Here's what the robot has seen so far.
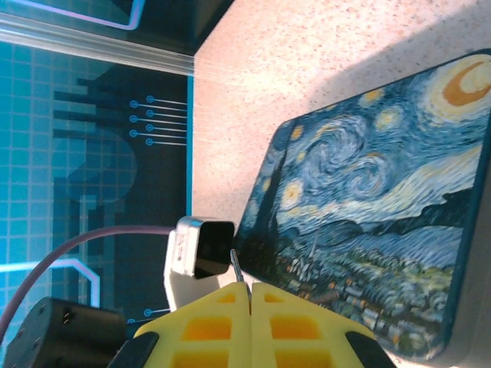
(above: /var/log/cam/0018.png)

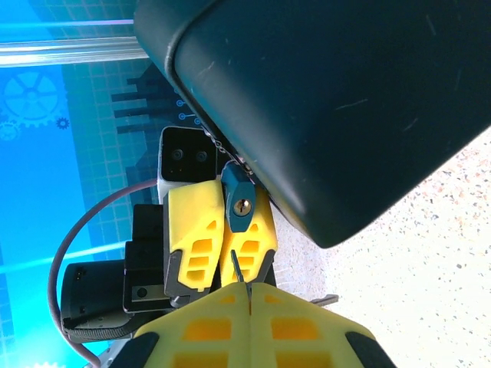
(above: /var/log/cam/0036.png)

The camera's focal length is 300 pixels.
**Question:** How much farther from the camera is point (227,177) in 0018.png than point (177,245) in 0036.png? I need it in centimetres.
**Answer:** 39.5 centimeters.

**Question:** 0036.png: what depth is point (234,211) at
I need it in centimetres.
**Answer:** Approx. 13.4 centimeters.

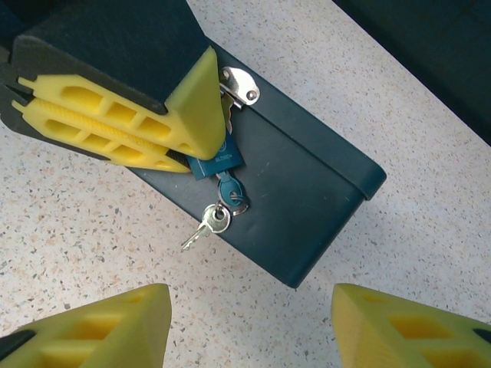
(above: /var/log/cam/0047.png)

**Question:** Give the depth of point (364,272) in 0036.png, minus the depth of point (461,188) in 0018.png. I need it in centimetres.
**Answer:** 21.0 centimeters.

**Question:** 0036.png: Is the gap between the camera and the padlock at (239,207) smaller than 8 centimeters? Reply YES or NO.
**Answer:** NO.

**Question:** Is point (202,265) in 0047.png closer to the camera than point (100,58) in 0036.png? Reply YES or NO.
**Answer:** YES.

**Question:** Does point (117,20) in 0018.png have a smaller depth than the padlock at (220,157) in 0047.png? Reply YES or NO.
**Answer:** NO.

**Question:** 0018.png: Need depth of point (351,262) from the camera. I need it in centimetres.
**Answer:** Approx. 14.3 centimeters.

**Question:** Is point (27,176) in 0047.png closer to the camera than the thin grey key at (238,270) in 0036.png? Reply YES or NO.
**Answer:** NO.

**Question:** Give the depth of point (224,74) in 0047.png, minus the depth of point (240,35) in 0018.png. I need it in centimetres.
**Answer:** -36.3 centimeters.

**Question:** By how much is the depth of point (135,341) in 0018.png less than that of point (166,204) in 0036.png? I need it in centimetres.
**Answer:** 10.1 centimeters.

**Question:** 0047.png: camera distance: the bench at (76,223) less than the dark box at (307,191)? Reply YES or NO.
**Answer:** NO.

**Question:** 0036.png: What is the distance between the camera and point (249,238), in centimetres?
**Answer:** Approx. 15.1 centimeters.

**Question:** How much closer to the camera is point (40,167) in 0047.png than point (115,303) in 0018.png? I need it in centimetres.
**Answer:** 47.7 centimeters.

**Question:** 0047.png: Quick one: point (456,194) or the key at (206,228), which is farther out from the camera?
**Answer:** Point (456,194).

